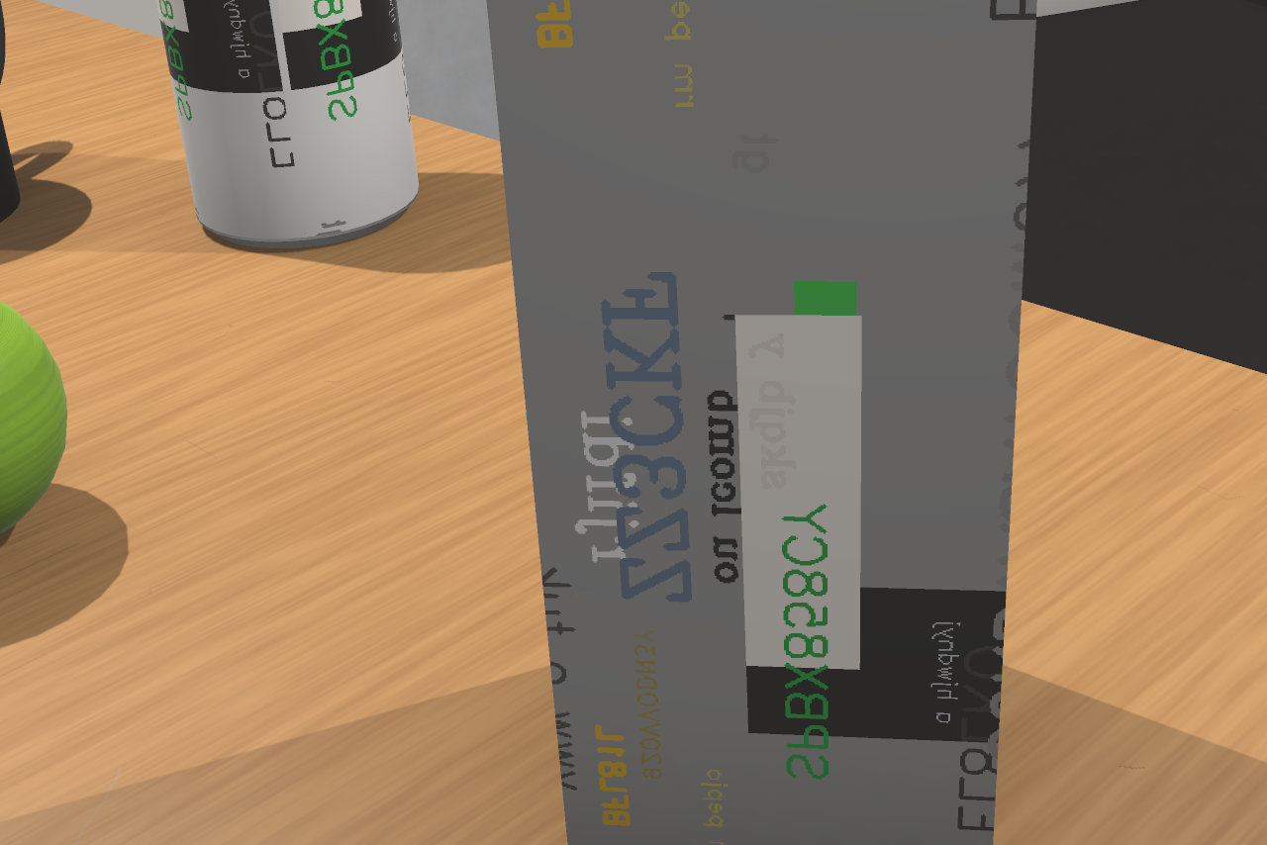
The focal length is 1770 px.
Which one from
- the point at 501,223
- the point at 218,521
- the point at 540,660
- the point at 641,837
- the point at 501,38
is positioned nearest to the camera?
the point at 501,38

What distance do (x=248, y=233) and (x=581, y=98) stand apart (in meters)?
0.346

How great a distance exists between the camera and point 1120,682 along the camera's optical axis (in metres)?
0.343

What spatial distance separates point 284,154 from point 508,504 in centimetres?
18.3

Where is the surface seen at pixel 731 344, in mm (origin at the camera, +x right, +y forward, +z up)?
(14, 250, 11)

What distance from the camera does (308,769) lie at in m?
0.334

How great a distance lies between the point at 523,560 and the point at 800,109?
18.3cm

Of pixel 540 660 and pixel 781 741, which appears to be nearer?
pixel 781 741

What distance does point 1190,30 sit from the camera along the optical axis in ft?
10.904

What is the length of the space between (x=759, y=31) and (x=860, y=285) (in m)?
0.038

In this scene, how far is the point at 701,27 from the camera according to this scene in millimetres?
228

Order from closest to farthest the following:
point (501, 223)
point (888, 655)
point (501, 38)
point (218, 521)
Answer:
point (501, 38), point (888, 655), point (218, 521), point (501, 223)

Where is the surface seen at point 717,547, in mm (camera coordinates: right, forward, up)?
(13, 266, -19)

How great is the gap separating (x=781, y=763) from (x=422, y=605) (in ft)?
0.393

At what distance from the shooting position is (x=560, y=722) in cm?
28.6

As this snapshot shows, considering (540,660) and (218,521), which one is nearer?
(540,660)

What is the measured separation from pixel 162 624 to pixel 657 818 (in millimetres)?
138

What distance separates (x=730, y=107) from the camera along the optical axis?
0.233m

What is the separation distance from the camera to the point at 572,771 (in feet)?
0.954

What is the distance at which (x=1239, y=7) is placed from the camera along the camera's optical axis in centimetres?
343.8

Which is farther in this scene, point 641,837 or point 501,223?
point 501,223

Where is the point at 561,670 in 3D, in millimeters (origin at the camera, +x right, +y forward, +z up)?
(-11, 281, -39)

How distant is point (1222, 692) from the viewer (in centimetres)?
33.9
